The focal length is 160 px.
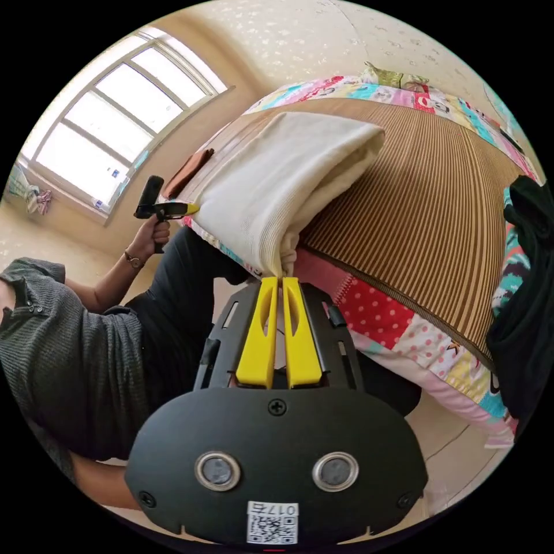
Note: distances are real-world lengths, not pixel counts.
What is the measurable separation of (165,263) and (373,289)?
616 millimetres

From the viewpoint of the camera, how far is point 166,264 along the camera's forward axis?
0.49 meters

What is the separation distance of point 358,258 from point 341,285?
5.3 centimetres

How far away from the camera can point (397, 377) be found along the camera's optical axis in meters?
0.19

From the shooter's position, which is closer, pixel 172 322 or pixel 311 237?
pixel 311 237

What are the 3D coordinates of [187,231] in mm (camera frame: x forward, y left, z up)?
(584, 364, 208)

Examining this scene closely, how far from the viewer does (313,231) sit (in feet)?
0.95

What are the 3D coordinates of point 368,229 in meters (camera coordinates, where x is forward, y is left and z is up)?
(0.248, -0.161, 0.092)

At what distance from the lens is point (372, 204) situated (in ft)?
0.84

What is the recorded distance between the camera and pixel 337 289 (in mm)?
252

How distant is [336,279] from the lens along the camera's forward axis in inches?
10.01

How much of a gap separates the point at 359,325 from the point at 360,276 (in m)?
0.08

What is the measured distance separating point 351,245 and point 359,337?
0.15 meters

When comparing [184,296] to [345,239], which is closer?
[345,239]

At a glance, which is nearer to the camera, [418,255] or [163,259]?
[418,255]

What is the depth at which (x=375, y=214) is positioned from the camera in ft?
0.81

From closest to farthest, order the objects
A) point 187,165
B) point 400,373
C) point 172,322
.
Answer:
point 400,373
point 172,322
point 187,165

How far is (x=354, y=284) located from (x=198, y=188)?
2.600 feet

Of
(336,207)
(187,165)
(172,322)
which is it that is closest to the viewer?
(336,207)

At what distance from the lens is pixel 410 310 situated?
0.615 ft

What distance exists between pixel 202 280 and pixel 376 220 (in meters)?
0.54

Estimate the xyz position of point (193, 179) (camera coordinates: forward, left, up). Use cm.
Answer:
(74.7, 48.3, 58.9)

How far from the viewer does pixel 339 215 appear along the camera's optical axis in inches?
10.98
